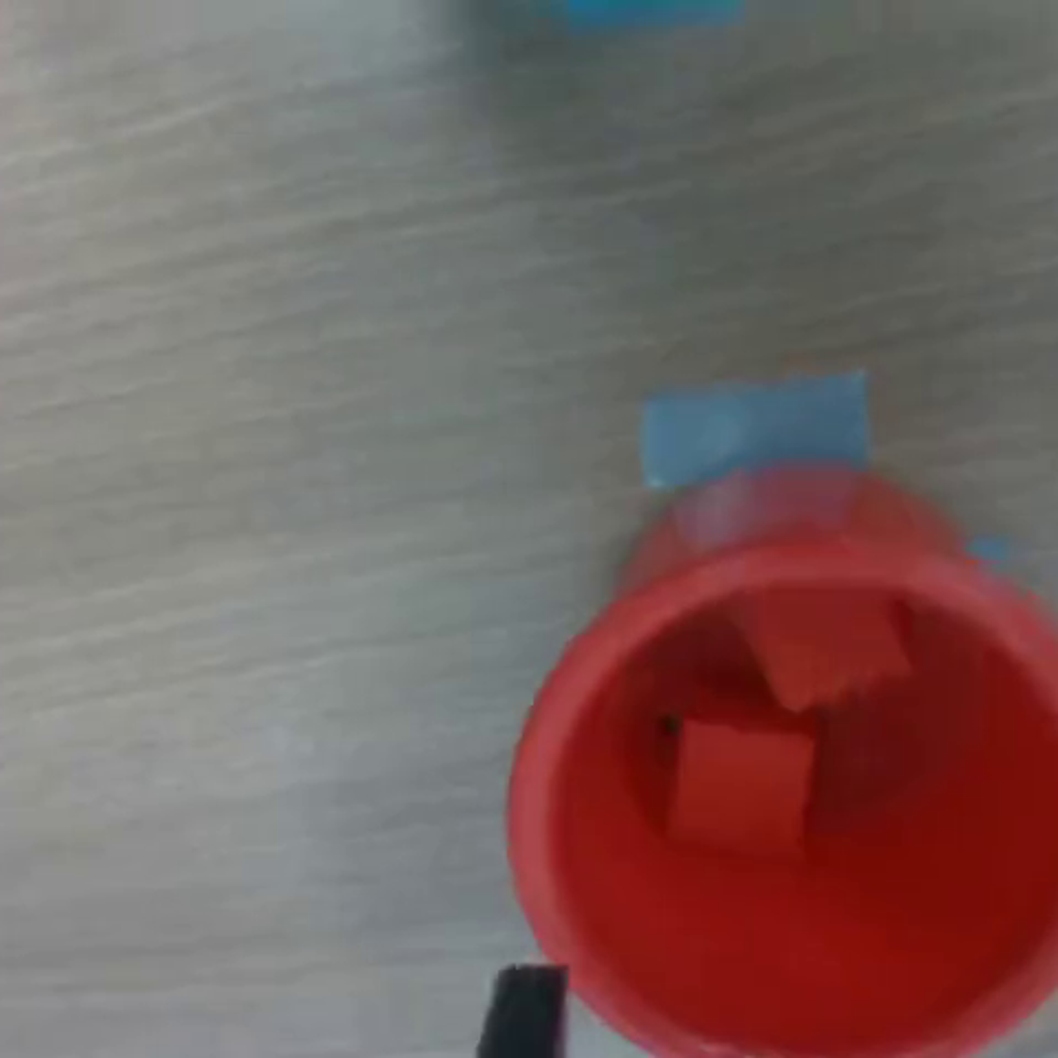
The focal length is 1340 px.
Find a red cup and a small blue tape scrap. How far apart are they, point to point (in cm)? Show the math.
Red cup: pixel (951, 891), depth ≈ 24.0 cm
Small blue tape scrap: pixel (702, 435), depth ≈ 26.1 cm
Difference in the image plane ≈ 9.3 cm
Depth difference = 26.1 - 24.0 = 2.1 cm
Straight-line distance = √(difference in the image plane² + depth difference²) = √(9.3² + 2.1²) = 9.5 cm
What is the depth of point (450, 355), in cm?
25.8
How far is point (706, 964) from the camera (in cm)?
23.6
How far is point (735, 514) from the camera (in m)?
0.226
